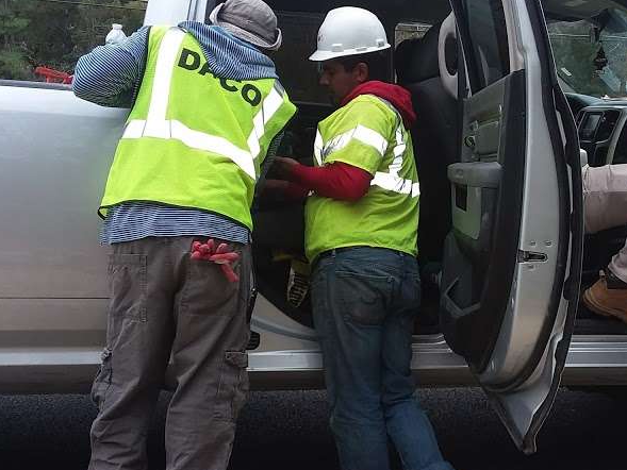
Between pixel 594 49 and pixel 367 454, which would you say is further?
pixel 594 49

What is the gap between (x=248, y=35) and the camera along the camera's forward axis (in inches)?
119

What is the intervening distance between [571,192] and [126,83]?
54.9 inches

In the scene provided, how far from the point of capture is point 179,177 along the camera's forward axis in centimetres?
275

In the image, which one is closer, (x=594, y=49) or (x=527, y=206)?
(x=527, y=206)

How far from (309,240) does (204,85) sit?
27.4 inches

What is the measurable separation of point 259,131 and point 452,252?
872 mm

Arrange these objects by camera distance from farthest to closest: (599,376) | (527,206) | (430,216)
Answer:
(430,216), (599,376), (527,206)

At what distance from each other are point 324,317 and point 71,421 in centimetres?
191

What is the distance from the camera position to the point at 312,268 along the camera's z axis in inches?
129

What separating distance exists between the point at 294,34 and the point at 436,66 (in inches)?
40.2

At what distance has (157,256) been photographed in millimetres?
2742

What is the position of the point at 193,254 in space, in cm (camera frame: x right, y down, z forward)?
(-35, 6, 271)

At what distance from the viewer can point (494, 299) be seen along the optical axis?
9.40 ft

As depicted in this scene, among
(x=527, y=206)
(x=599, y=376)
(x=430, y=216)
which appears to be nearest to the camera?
(x=527, y=206)

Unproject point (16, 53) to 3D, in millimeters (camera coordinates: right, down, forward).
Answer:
(-9261, -5672, 29406)

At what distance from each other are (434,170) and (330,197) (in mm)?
934

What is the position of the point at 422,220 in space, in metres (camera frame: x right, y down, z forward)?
(0.48, -0.06, 4.02)

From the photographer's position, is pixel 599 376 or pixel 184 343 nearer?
pixel 184 343

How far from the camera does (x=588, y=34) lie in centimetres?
420

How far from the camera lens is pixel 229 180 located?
9.23 feet

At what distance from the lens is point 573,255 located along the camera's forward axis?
109 inches

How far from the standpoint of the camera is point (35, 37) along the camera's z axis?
30.2 m
